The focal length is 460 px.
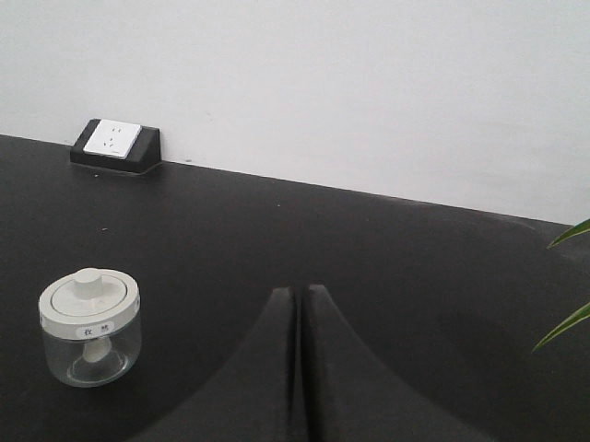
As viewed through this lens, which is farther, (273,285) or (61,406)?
(273,285)

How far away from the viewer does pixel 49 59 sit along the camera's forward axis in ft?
2.984

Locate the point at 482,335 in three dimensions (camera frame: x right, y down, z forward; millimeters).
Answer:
(222, 152, 543)

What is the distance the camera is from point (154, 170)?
891 mm

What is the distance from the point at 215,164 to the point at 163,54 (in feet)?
0.750

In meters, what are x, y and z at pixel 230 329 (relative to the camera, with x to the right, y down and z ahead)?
(-0.071, 0.135, 0.503)

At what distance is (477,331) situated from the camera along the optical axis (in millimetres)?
549

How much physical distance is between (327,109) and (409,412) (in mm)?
811

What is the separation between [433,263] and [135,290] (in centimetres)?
44.0

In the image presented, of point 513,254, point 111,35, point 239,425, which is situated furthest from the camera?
point 111,35

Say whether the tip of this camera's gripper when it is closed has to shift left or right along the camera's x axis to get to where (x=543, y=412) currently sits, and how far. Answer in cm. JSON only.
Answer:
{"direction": "right", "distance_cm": 24.1}

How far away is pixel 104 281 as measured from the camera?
42.3 centimetres

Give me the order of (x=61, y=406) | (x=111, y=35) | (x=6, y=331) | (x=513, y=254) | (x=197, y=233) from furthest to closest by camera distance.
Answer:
(x=111, y=35), (x=513, y=254), (x=197, y=233), (x=6, y=331), (x=61, y=406)

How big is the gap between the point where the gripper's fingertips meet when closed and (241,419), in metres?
0.057

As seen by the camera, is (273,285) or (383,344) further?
(273,285)

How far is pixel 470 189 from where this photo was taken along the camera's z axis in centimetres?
86.9

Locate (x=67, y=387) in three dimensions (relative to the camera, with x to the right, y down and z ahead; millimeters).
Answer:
(-204, 162, 413)

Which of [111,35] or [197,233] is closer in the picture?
[197,233]

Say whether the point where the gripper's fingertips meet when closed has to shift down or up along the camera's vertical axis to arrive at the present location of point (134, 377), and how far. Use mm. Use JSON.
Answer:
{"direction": "down", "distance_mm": 130}

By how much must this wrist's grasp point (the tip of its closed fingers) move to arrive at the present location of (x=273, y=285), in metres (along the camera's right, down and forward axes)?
(-0.028, 0.072, 0.467)

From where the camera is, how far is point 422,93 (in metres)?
0.807

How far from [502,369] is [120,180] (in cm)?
67.8

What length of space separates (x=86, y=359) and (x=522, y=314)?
0.511m

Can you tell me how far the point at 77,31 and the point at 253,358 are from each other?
37.82 inches

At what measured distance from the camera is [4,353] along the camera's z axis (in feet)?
1.452

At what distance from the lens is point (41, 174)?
83.0 cm

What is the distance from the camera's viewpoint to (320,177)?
90.6 cm
